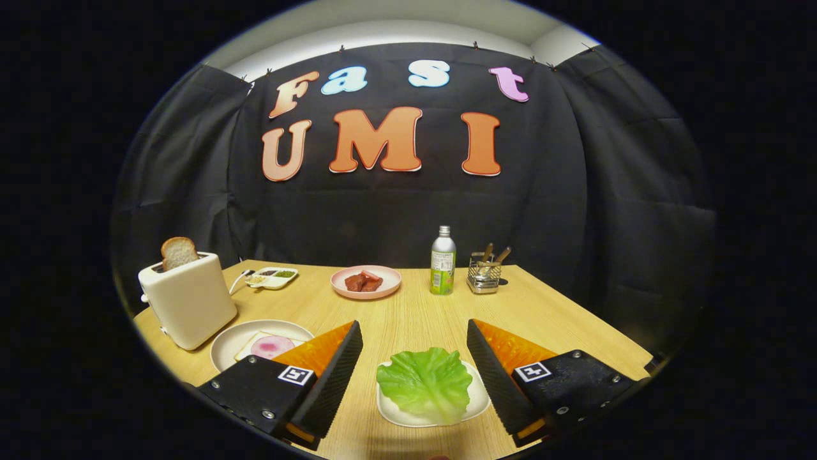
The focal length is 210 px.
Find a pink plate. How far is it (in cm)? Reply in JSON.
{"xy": [341, 289], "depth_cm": 50.1}
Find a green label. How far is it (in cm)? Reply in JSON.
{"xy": [443, 259], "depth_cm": 51.4}
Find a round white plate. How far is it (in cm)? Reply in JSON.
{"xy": [273, 324], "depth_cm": 28.9}
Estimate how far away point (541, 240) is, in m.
0.76
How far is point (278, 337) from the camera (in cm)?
27.0
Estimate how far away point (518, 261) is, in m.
0.82
